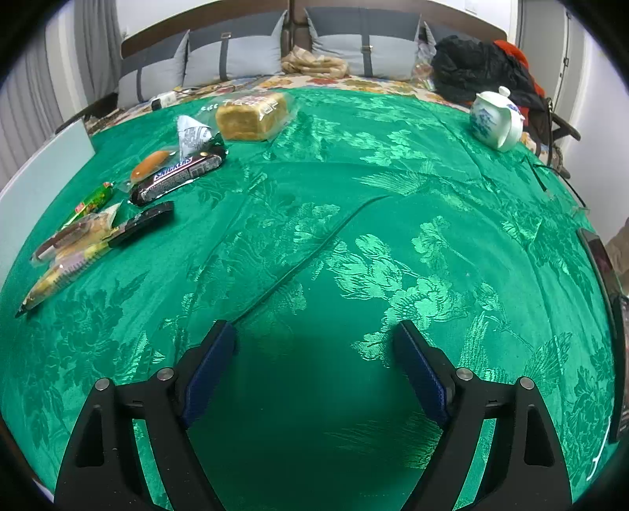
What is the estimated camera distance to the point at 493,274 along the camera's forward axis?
0.439 ft

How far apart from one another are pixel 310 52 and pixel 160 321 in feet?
3.999

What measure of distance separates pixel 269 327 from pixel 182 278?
6.7 cm

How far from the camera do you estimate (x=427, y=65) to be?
755mm

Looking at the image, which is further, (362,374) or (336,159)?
(336,159)

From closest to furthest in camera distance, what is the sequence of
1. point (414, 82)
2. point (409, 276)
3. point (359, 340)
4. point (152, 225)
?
1. point (359, 340)
2. point (409, 276)
3. point (152, 225)
4. point (414, 82)

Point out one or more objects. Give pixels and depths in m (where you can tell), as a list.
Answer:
- green packet (92, 203)
- small orange bun (149, 165): 0.217 m
- green cloth (354, 204): 0.176 m
- bagged bread loaf (252, 114): 0.225 m

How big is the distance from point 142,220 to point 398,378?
0.207 meters

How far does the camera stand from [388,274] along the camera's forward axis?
138mm

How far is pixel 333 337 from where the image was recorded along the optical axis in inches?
4.59

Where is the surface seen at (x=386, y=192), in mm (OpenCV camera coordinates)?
(60, -54, 185)

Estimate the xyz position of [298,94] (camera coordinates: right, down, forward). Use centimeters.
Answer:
(-2.5, -31.5, 38.5)

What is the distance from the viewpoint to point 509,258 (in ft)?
0.464

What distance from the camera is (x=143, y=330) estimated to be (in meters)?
0.116

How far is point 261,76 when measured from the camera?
90.6 centimetres

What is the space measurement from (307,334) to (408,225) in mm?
104

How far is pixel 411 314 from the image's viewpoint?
122mm

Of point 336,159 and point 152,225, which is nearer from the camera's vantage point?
point 152,225
